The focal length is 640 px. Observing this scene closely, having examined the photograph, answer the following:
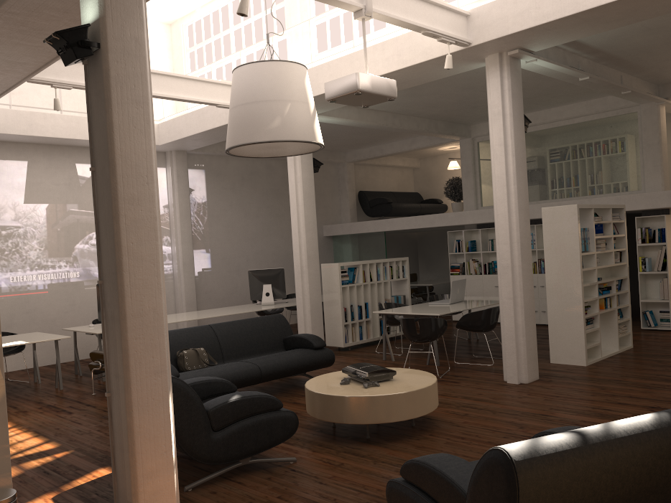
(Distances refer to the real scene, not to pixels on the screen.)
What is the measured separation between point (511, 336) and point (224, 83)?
6.84 metres

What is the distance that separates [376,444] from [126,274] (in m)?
3.52

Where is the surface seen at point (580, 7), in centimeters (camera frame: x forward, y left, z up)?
(803, -306, 304)

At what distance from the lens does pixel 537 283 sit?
15.8 m

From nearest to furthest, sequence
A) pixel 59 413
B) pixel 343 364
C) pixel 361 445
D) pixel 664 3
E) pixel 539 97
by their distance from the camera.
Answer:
pixel 361 445
pixel 664 3
pixel 59 413
pixel 343 364
pixel 539 97

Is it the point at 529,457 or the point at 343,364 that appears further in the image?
the point at 343,364

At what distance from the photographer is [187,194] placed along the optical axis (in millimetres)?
16572

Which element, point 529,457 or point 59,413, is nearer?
point 529,457

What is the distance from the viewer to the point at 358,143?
19.3 meters

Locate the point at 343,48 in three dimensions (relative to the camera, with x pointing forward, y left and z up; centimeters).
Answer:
(1243, -14, 395)

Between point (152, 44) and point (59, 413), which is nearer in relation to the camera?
point (59, 413)

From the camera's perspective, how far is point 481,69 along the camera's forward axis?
1179 cm

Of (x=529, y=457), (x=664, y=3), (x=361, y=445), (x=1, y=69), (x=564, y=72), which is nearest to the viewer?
(x=529, y=457)

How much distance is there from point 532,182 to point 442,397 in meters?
8.99

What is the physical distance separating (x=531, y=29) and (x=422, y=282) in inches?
499

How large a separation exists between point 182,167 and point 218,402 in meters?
11.3

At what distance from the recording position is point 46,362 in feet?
46.6

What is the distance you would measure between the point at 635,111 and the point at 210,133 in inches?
378

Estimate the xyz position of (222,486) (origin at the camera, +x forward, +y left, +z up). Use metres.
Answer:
(6.10, 1.09, -2.27)

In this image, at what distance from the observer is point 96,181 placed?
530cm

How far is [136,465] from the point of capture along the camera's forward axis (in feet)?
16.9

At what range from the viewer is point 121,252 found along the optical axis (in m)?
5.13

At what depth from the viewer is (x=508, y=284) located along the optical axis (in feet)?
31.7
